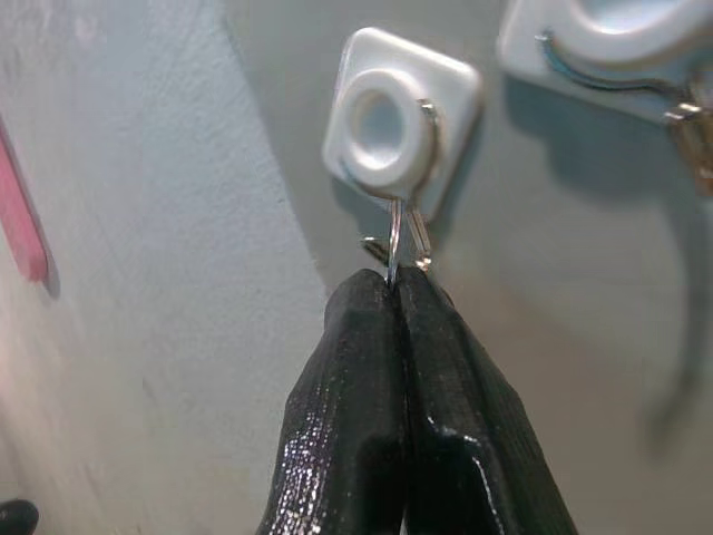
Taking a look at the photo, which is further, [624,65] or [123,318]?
[123,318]

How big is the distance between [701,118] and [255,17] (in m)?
0.125

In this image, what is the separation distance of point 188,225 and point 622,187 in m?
0.175

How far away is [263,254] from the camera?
0.170 metres

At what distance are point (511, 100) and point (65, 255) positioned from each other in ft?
1.284

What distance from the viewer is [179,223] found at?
0.211 m

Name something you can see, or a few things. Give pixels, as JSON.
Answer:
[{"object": "thin metal key ring", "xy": [397, 239]}]

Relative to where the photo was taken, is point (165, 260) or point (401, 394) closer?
point (401, 394)

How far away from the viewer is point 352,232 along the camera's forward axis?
13.2 centimetres

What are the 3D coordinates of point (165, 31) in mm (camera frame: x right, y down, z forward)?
(-77, -93, 181)

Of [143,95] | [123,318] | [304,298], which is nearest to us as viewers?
[304,298]

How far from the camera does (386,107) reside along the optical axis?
105mm

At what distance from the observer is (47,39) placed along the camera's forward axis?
0.873 ft

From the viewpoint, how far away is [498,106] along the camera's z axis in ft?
0.304

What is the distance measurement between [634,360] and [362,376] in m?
0.060

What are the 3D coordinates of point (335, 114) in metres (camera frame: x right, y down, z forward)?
(-0.005, -0.037, 0.114)

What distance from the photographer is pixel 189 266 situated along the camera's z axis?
0.702 ft

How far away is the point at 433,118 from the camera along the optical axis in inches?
3.90
